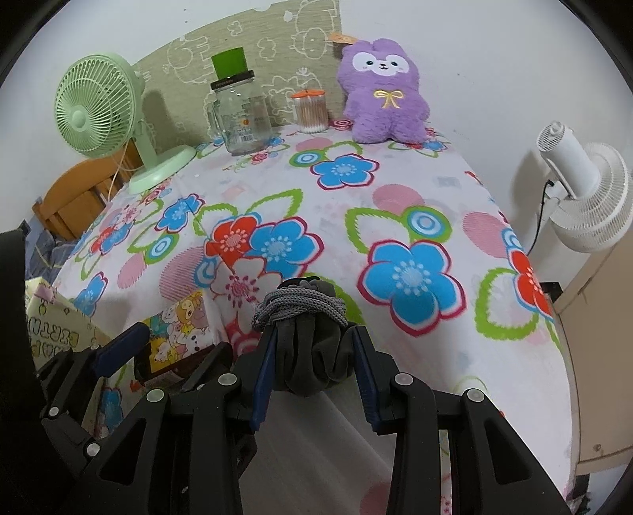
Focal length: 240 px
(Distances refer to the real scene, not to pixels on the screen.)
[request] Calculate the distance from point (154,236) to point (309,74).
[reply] 40.1 cm
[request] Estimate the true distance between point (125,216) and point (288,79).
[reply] 40.1 cm
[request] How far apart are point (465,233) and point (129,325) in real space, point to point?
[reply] 32.4 cm
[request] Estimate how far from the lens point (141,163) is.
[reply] 49.6 cm
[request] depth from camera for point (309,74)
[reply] 35.9 cm
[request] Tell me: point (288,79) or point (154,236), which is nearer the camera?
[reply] point (154,236)
